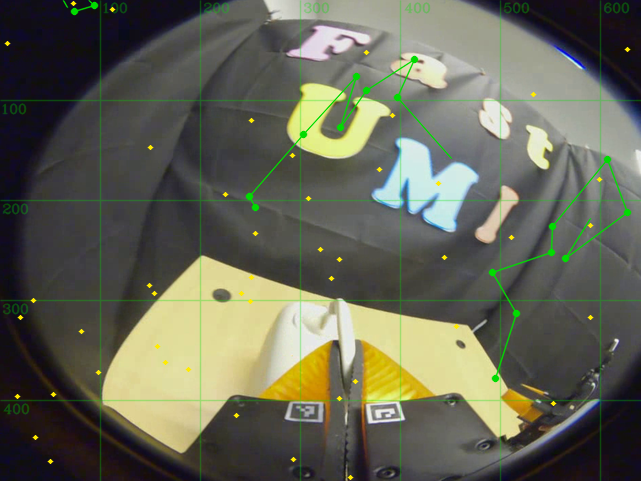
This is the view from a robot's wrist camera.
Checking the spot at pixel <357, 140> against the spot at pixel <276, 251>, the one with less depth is the spot at pixel <357, 140>.
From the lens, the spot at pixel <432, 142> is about 726 mm away.
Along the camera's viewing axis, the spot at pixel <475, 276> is 897 mm out.
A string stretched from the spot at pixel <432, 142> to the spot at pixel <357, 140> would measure 315 mm.
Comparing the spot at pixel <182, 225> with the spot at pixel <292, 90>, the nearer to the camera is the spot at pixel <292, 90>.
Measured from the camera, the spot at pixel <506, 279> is 832 mm away.
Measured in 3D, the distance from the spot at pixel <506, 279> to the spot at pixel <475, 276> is 205 mm.
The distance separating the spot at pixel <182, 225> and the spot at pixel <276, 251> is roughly 606 mm.
